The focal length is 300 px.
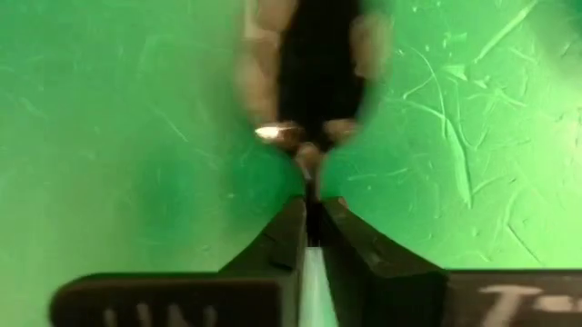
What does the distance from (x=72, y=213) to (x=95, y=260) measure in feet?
0.06

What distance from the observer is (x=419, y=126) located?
0.10 m

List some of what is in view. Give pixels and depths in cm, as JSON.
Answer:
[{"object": "spoon", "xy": [309, 150], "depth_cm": 10.0}]

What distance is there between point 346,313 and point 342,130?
0.06 metres

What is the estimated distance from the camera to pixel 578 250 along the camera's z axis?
4.38 inches

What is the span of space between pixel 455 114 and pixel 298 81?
0.181 ft

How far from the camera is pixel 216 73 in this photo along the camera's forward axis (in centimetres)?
9.7

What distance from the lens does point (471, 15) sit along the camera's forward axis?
0.10 metres

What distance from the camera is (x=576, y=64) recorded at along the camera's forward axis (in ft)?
0.33

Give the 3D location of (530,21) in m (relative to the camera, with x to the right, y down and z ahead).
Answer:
(0.081, -0.047, 0.097)

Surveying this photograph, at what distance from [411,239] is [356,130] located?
0.151 feet

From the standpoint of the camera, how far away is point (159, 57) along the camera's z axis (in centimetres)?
9.6

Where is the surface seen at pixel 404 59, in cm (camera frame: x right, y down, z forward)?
(3.8, -3.4, 9.7)

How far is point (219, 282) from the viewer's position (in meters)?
0.04

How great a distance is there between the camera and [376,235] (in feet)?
0.23
